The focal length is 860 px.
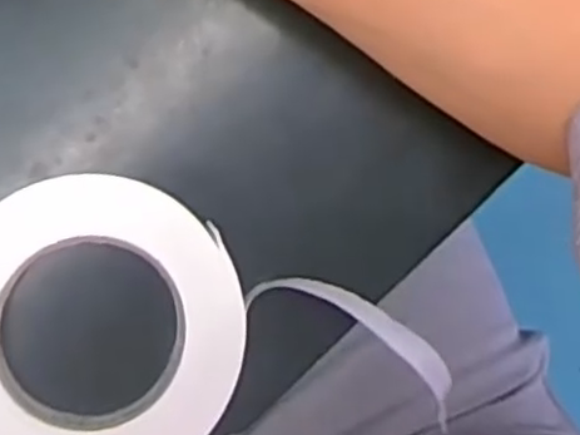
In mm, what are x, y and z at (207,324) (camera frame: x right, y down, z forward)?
(-36, 46, 371)

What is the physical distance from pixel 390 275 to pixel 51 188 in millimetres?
159

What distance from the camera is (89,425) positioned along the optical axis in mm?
365

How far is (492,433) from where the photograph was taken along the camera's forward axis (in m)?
0.573

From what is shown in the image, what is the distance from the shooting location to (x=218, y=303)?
1.222 ft

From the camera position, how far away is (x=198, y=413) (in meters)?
0.370

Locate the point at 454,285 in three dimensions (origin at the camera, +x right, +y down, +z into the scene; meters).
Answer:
(0.112, 0.046, 0.615)

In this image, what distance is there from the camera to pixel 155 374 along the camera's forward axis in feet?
1.238

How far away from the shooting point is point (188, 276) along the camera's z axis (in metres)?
0.369

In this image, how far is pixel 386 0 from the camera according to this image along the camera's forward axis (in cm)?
34.6

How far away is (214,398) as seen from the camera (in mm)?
373

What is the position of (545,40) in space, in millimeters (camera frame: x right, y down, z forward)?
(98, -69, 343)

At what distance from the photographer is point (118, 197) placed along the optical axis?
35.9 centimetres

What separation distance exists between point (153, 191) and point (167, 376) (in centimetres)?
8.1
